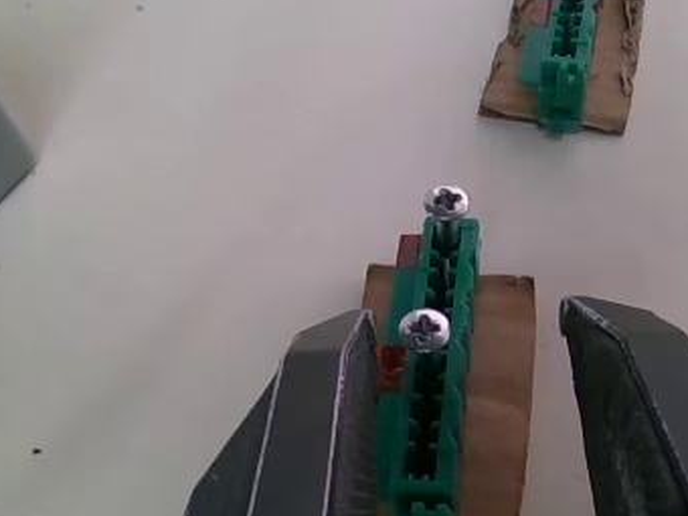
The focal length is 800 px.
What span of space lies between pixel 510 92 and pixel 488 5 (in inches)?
1.04

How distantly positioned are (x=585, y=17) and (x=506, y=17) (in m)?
0.02

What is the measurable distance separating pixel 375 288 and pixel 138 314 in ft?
0.13

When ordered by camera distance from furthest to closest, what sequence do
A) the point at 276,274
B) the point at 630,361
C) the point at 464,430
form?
1. the point at 276,274
2. the point at 464,430
3. the point at 630,361

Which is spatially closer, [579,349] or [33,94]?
[579,349]

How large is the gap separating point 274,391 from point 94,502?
0.05 metres

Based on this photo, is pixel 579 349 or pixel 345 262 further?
pixel 345 262

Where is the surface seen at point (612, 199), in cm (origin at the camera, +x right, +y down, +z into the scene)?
(4.5, -1.0, 13.1)

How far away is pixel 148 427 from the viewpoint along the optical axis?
119 mm

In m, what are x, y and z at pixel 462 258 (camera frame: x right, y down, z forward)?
(0.016, 0.000, 0.108)

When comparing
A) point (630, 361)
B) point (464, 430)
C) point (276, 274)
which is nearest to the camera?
point (630, 361)

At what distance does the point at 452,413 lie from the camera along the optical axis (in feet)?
0.32

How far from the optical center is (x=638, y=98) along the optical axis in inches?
5.63

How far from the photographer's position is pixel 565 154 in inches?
5.39

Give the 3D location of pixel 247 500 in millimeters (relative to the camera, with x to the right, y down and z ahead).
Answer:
(-8, 20, 66)

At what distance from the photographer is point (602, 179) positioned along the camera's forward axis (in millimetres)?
133

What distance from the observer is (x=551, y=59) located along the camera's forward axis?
0.13 meters

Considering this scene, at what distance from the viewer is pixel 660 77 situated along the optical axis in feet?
0.48

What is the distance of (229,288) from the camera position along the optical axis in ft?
0.43

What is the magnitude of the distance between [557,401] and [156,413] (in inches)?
2.33

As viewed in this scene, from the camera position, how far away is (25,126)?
15.9 cm

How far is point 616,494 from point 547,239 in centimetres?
5.6

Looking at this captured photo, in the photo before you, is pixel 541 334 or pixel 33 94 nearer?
pixel 541 334
